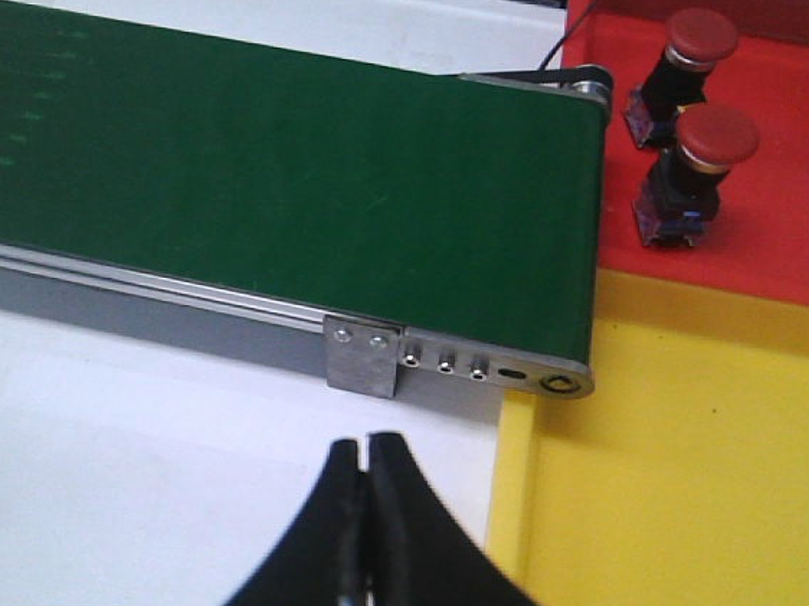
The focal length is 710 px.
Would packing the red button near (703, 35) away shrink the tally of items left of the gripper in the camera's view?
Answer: No.
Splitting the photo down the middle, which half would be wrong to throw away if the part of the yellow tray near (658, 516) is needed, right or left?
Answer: Right.
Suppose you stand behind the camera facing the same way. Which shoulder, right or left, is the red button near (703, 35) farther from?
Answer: Left.
